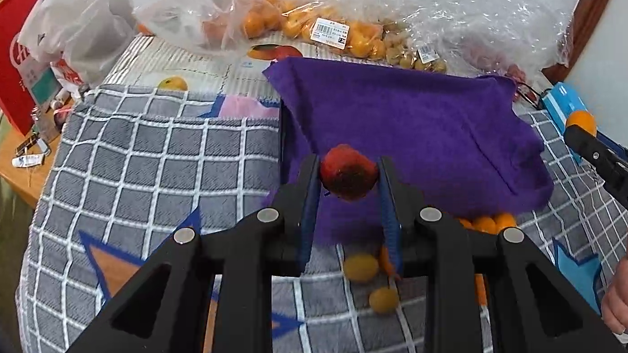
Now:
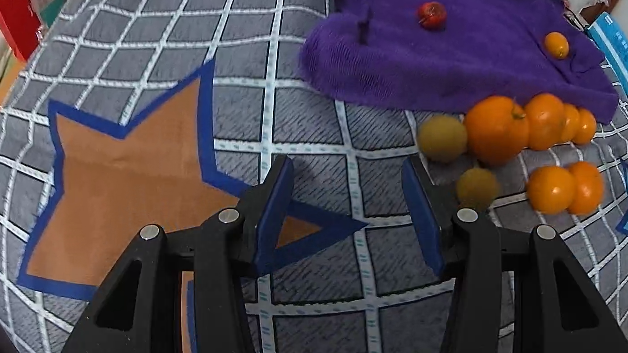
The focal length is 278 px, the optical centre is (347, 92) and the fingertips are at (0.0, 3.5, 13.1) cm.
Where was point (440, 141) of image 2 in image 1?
[356, 272]
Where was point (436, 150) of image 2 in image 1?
[356, 275]
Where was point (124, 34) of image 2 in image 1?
[124, 174]
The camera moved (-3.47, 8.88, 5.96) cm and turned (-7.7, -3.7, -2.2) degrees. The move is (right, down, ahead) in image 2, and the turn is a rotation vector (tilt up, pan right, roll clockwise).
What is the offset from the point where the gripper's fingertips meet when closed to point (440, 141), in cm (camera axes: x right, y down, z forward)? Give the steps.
Same point in image 1: (356, 272)
Lens distortion: too large to triangulate
Depth ≈ 14.0 cm
Right of the camera ≈ 4.9 cm
Down from the camera ≈ 2.6 cm
From the fingertips = (right, down, depth) - fingertips = (4.9, 2.6, 14.0) - (0.0, 3.5, 13.1) = (4.9, -0.9, 0.9) cm
Between the fingers? maybe
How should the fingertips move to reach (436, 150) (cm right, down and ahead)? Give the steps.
Same point in image 1: (356, 275)
Lens distortion: too large to triangulate
Depth ≈ 14.0 cm
Right of the camera ≈ 4.7 cm
Down from the camera ≈ 3.1 cm
From the fingertips = (right, down, depth) - fingertips = (4.7, 3.1, 14.0) - (0.0, 3.5, 13.1) = (4.7, -0.4, 0.9) cm
Between the fingers? maybe
